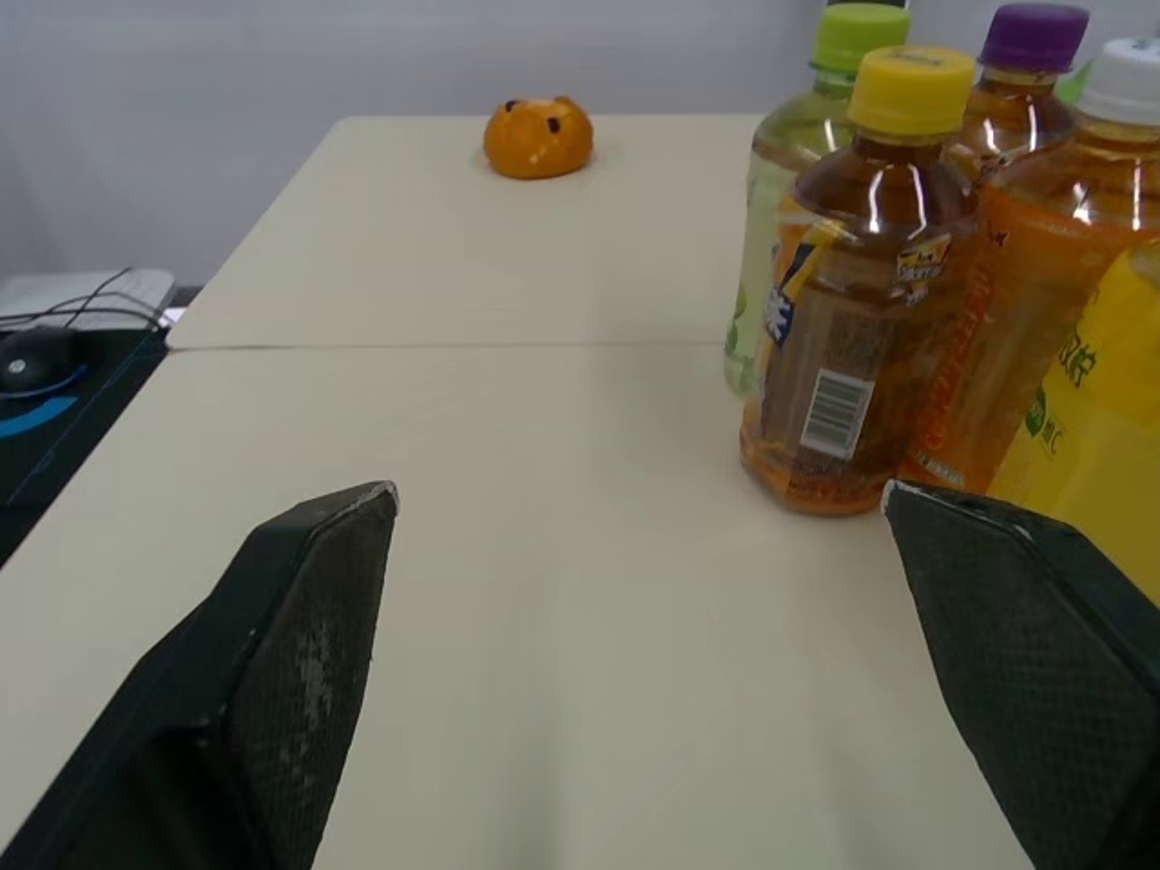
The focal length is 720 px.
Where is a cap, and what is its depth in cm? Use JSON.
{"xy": [912, 89], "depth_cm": 18.5}
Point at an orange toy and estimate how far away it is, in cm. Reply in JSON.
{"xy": [537, 136], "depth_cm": 52.6}
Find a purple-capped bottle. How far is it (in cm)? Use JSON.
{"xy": [1012, 118], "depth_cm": 25.0}
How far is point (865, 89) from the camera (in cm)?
19.4
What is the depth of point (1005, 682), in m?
0.07
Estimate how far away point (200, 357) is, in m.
0.36
